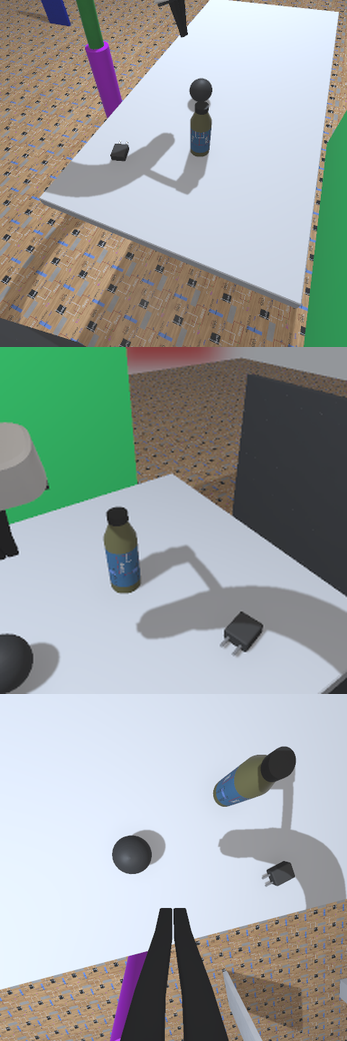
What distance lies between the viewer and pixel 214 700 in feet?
0.878

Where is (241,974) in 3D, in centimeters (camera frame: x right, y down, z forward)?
(56.3, 88.9, 134.3)

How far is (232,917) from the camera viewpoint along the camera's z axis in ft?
1.196

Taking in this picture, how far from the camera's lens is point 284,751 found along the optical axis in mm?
167

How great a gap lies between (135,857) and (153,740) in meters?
0.203

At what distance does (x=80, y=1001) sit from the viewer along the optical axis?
1.237m

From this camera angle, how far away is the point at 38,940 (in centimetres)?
32.8

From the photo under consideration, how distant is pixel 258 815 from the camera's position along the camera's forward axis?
0.319m

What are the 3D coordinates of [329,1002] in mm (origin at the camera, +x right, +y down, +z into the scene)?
(1456, 1263, 1528)

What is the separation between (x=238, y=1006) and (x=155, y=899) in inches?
48.60

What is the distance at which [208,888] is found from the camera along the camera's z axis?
0.343 metres

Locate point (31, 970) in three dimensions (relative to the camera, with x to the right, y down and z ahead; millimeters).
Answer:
(-307, 223, 342)

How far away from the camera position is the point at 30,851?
288 mm

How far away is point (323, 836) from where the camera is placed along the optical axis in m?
0.344

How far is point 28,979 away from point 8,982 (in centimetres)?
4.3
